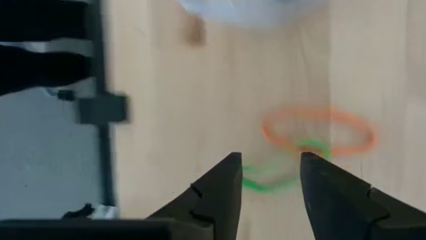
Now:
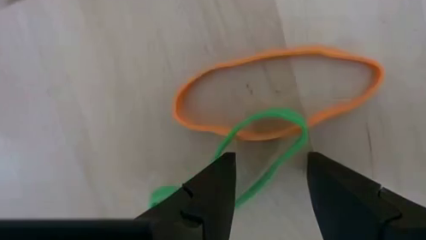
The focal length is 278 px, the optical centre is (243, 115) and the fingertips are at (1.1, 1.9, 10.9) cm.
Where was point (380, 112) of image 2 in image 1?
[370, 156]
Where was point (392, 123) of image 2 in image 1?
[375, 163]
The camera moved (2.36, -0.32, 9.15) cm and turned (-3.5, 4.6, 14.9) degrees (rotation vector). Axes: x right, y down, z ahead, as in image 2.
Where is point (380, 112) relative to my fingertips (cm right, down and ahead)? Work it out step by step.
Same point in image 1: (370, 156)
Lens distortion: small
Without the rotation = (370, 156) rotated by (3.5, -4.6, -14.9) degrees = (348, 108)
Disparity in x = 348 - 380 = -32 px
Pixels from centre = 348 - 243 = 105 px
Depth = (focal length · move right - pixels from centre · move ahead) / disparity = (278 · 2.36 - 105 · 9.15) / (-32) = (656.08 - 960.75) / (-32) = -304.67 / (-32) = 9.5 cm
Right of the camera = (x - centre x) · depth / focal length = (380 - 243) · 9.5 / 278 = 4.7 cm
Down from the camera = (y - centre y) · depth / focal length = (112 - 115) · 9.5 / 278 = -0.1 cm
From the fingertips = (right, down, depth) - fingertips = (4.7, -0.1, 9.5) - (1.1, 1.9, 10.9) = (3.6, -2.0, -1.4) cm
Between the fingers? no
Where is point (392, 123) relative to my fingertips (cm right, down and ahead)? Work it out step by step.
Same point in image 1: (375, 163)
Lens distortion: small
Without the rotation = (375, 163) rotated by (3.5, -4.6, -14.9) degrees = (354, 113)
Disparity in x = 354 - 392 = -38 px
Pixels from centre = 354 - 243 = 111 px
Depth = (focal length · move right - pixels from centre · move ahead) / disparity = (278 · 2.36 - 111 · 9.15) / (-38) = (656.08 - 1015.65) / (-38) = -359.57 / (-38) = 9.5 cm
Right of the camera = (x - centre x) · depth / focal length = (392 - 243) · 9.5 / 278 = 5.1 cm
Down from the camera = (y - centre y) · depth / focal length = (123 - 115) · 9.5 / 278 = 0.3 cm
From the fingertips = (right, down, depth) - fingertips = (5.1, 0.3, 9.5) - (1.1, 1.9, 10.9) = (4.0, -1.6, -1.4) cm
Between the fingers? no
